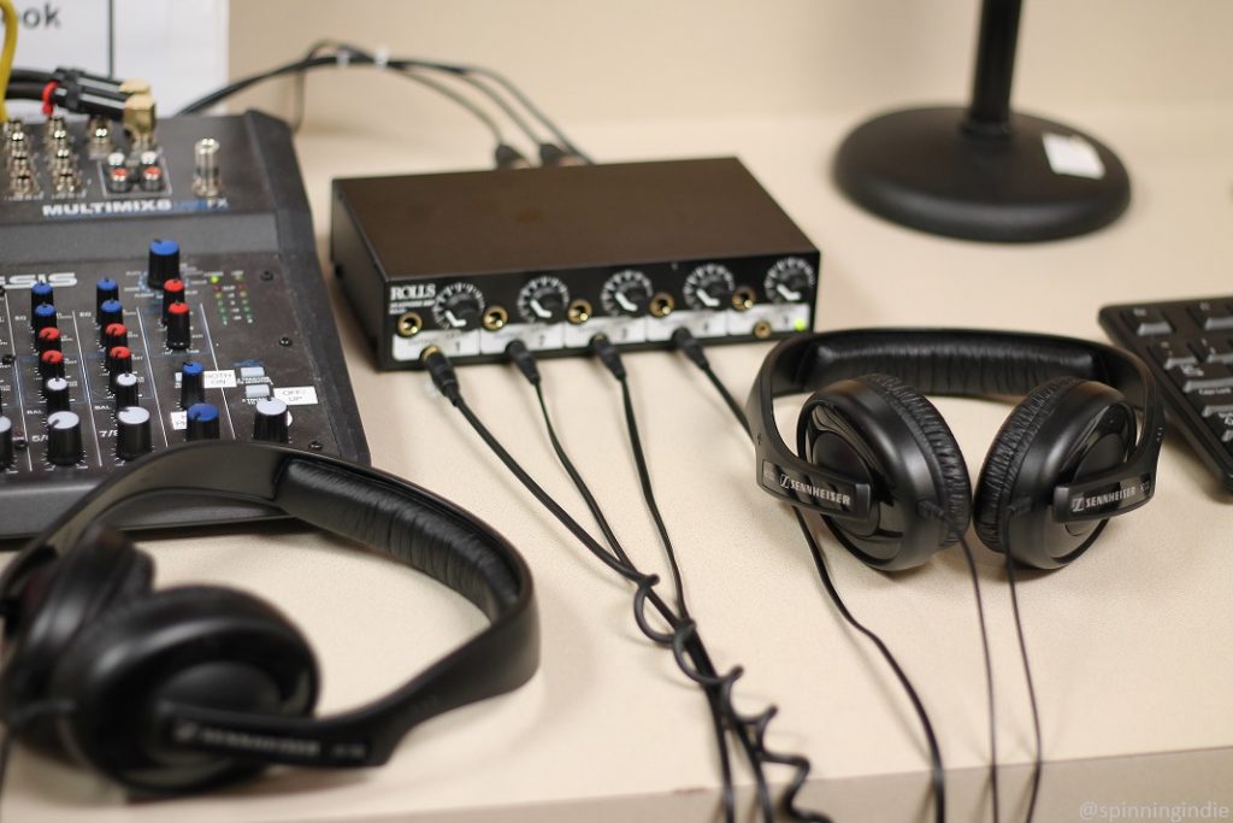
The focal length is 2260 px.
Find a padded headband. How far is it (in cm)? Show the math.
Position in the image: (937, 376)
Endpoints: (745, 410), (1151, 380)
Apparent size = √((1151 − 745)² + (410 − 380)²) = 407 px
Actual size ≈ 17.6 cm
Distance = focal length × actual size ÷ apparent size = 2260 × 17.6 ÷ 407 = 97.7 cm
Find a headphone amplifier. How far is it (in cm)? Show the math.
Position in the image: (567, 258)
Endpoints: (335, 262), (819, 258)
Apparent size = √((819 − 335)² + (262 − 258)²) = 484 px
Actual size ≈ 21.7 cm
Distance = focal length × actual size ÷ apparent size = 2260 × 21.7 ÷ 484 = 101.3 cm
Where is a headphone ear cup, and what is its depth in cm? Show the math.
Position in the image: (178, 672)
Endpoints: (60, 727), (302, 635)
Apparent size = √((302 − 60)² + (727 − 635)²) = 259 px
Actual size ≈ 8.2 cm
Distance = focal length × actual size ÷ apparent size = 2260 × 8.2 ÷ 259 = 71.6 cm
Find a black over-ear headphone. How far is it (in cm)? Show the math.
Position in the image: (924, 462)
Endpoints: (750, 428), (1157, 451)
Apparent size = √((1157 − 750)² + (451 − 428)²) = 408 px
Actual size ≈ 15.4 cm
Distance = focal length × actual size ÷ apparent size = 2260 × 15.4 ÷ 408 = 85.3 cm
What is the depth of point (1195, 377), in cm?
96.4
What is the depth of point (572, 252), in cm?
100.1
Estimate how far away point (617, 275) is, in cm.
99.8
